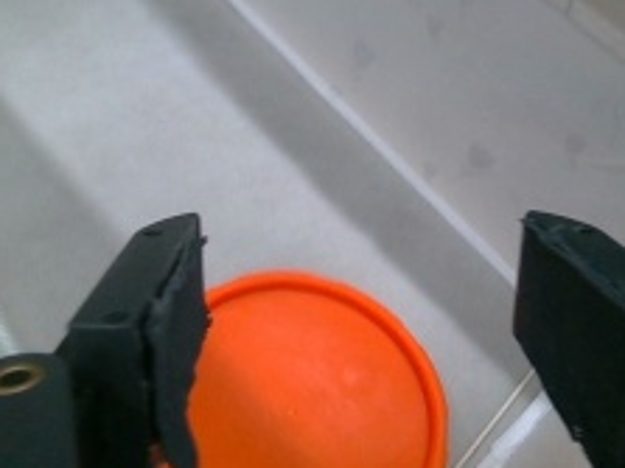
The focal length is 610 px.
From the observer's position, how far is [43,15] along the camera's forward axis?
406mm

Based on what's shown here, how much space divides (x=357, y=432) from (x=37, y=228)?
202mm

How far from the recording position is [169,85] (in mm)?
403

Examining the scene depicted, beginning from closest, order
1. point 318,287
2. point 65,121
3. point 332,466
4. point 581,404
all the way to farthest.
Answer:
1. point 581,404
2. point 332,466
3. point 318,287
4. point 65,121

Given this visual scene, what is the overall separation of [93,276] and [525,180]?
0.25m

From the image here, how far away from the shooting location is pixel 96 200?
1.146 feet

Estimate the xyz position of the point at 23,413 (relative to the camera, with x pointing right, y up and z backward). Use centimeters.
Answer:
(-2.9, -1.8, -6.1)

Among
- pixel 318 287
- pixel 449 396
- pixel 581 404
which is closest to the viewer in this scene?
pixel 581 404

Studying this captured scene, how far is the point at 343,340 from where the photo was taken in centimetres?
30.6

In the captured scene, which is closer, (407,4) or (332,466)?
(332,466)

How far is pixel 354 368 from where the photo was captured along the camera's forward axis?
0.986ft

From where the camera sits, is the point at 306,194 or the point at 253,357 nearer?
the point at 253,357

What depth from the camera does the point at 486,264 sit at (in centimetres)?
38.8

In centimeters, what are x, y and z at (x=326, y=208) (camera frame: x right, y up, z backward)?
(0.9, 1.6, -38.4)

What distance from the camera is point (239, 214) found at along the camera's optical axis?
36.8 cm

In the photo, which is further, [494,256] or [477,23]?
[494,256]

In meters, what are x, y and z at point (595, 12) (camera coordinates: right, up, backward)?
(0.129, 0.101, -0.274)

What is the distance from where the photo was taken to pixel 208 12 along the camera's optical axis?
44.3 centimetres

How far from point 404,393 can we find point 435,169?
158mm

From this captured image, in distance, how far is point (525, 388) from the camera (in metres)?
0.35

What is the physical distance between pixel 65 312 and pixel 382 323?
16.3 cm

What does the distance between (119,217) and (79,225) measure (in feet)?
0.07

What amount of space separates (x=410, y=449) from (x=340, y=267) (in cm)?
11.6
